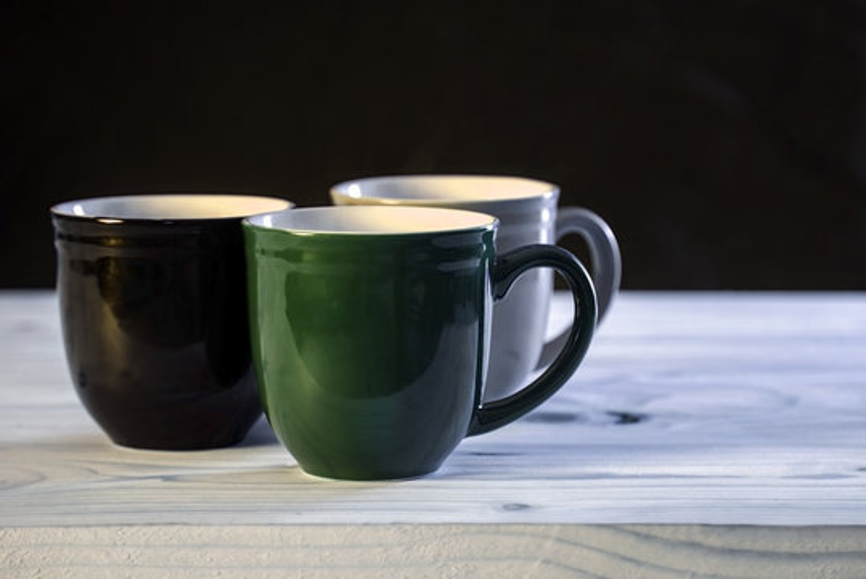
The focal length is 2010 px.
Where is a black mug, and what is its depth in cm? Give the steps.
Location: (158, 314)
Edges: (138, 195), (183, 449)
Apparent span = √((183 - 138)² + (449 - 195)²) = 258 px
Actual span ≈ 10.3 cm
Depth = focal length × actual span / apparent span = 2010 × 10.3 / 258 = 80.2 cm
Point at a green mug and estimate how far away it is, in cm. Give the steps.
Location: (388, 332)
Edges: (253, 341), (593, 319)
Apparent span = √((593 - 253)² + (341 - 319)²) = 341 px
Actual span ≈ 12.9 cm
Depth = focal length × actual span / apparent span = 2010 × 12.9 / 341 = 76.0 cm
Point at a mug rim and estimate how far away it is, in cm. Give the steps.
Location: (371, 222)
Edges: (243, 222), (497, 222)
Apparent span = 497 - 243 = 254 px
Actual span ≈ 10.4 cm
Depth = focal length × actual span / apparent span = 2010 × 10.4 / 254 = 82.3 cm
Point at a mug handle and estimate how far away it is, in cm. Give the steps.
Location: (572, 338)
Edges: (516, 418), (563, 250)
Apparent span = √((563 - 516)² + (418 - 250)²) = 174 px
Actual span ≈ 7.0 cm
Depth = focal length × actual span / apparent span = 2010 × 7.0 / 174 = 80.9 cm
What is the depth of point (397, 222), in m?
0.832
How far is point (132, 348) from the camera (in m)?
0.799
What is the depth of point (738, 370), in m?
0.965
